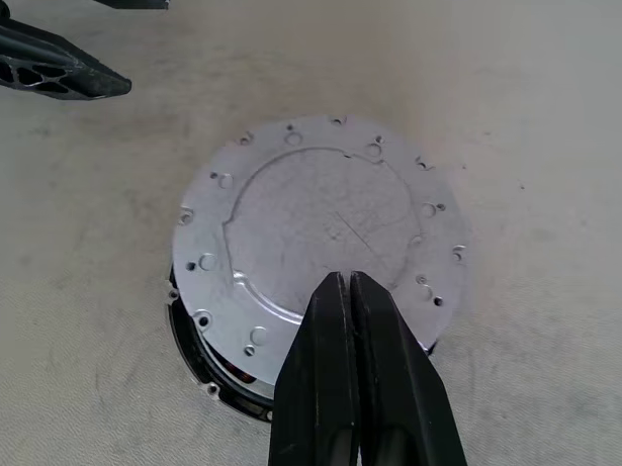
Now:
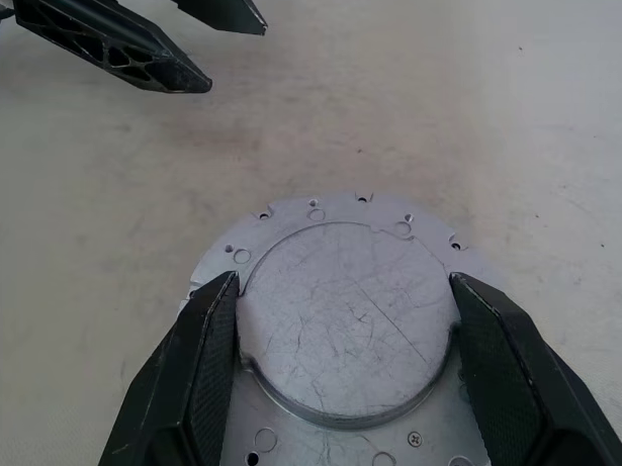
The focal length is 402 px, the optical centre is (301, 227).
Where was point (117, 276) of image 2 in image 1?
[72, 292]
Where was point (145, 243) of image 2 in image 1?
[92, 253]
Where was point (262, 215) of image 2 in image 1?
moved
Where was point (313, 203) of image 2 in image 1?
moved
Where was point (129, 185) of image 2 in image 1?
[63, 194]
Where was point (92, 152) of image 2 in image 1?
[14, 163]
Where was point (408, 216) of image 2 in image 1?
moved
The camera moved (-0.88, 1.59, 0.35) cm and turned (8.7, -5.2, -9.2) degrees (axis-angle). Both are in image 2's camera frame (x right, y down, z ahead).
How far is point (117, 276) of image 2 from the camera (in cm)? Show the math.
Match in image 1: (72, 292)
Lens distortion: small
With the camera's turn undone = (72, 292) rotated by (-8.7, 5.2, 9.2) degrees = (100, 317)
Disparity in y = 317 - 276 = 41 px
Pixels from centre = 317 - 227 = 90 px
Depth = (focal length × move down - pixels from centre × move ahead) / disparity = (402 × 1.59 - 90 × 0.35) / 41 = (639.18 - 31.5) / 41 = 607.68 / 41 = 14.8 cm
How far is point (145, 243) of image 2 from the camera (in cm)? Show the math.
Match in image 1: (92, 253)
Lens distortion: small
With the camera's turn undone = (92, 253) rotated by (-8.7, 5.2, 9.2) degrees = (127, 282)
Disparity in y = 282 - 243 = 39 px
Pixels from centre = 282 - 227 = 55 px
Depth = (focal length × move down - pixels from centre × move ahead) / disparity = (402 × 1.59 - 55 × 0.35) / 39 = (639.18 - 19.25) / 39 = 619.93 / 39 = 15.9 cm
